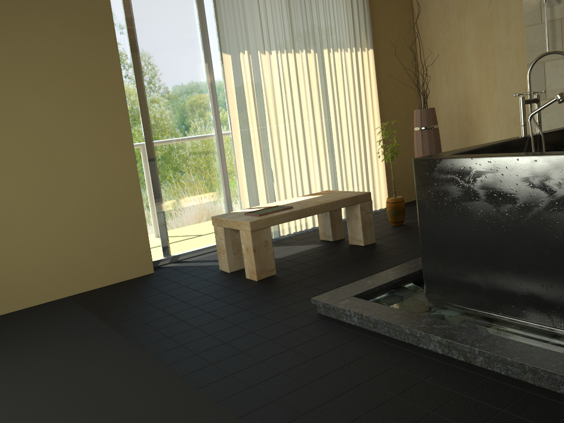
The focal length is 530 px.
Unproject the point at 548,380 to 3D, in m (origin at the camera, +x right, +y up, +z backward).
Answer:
(0.89, -0.57, -1.80)

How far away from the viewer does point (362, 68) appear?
17.0ft

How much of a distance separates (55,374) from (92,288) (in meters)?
1.42

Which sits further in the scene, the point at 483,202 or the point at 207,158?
the point at 207,158

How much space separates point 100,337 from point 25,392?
1.85 feet

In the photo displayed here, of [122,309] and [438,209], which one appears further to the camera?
[122,309]

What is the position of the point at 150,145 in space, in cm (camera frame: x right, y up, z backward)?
(-103, 52, -417)

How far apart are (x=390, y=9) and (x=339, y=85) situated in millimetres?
1135

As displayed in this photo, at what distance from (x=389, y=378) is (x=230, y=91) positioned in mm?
2934

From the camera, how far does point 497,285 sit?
91.2 inches

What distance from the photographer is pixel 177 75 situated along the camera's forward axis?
14.0ft

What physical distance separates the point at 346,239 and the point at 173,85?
1.88 meters

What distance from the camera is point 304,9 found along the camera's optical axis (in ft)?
15.4

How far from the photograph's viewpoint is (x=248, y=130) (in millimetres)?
4435

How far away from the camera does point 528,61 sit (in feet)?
14.4

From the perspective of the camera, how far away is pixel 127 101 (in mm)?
4035

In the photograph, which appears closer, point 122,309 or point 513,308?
point 513,308

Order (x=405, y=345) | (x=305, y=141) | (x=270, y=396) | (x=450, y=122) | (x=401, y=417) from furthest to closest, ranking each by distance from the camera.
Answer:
(x=450, y=122)
(x=305, y=141)
(x=405, y=345)
(x=270, y=396)
(x=401, y=417)

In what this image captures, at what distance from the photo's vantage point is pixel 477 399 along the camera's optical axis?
180 cm

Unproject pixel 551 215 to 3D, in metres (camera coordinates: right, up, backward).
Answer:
(1.05, -0.01, -2.06)

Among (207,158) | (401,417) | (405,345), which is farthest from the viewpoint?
(207,158)

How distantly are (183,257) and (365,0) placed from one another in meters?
3.05

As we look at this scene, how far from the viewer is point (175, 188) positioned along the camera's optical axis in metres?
4.31
